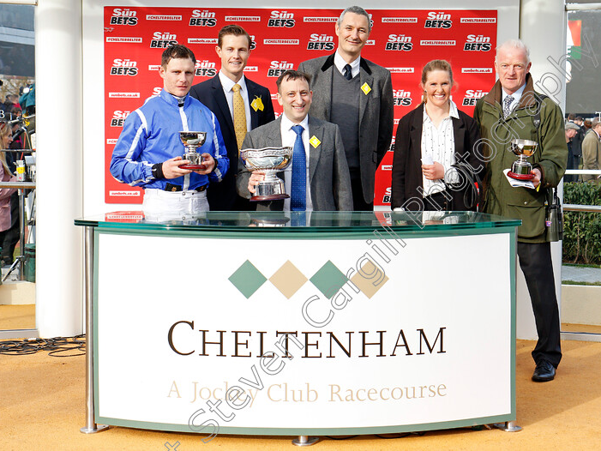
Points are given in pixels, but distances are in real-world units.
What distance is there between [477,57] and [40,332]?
4286mm

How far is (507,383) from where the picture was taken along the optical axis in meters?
3.75

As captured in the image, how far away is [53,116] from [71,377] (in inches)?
87.6

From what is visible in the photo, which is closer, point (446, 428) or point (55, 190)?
point (446, 428)

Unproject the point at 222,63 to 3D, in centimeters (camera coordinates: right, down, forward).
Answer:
(-54, -112, 513)

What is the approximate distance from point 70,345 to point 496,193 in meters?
3.54

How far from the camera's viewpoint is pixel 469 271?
3.66 m

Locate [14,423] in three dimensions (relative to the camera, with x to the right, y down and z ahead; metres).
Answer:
(-1.53, 1.06, 3.99)

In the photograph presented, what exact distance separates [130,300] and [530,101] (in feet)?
9.44

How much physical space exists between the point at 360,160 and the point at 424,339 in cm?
181

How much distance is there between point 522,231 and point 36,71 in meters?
4.03

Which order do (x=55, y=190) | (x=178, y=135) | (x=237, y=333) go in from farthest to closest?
(x=55, y=190) → (x=178, y=135) → (x=237, y=333)

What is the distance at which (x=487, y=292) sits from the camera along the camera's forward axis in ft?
12.1

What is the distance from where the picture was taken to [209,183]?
5.05m

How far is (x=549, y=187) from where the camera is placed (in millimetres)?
4777

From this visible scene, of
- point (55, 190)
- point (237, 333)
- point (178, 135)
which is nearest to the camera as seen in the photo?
point (237, 333)

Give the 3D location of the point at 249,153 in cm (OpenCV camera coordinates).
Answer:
(-30, -42, 439)

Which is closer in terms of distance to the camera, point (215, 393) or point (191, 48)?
point (215, 393)

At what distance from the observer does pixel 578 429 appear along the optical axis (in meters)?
3.89

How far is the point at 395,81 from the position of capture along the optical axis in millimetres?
6255

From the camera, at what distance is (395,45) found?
244 inches

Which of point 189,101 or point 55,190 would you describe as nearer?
point 189,101

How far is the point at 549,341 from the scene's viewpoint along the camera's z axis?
16.1 feet
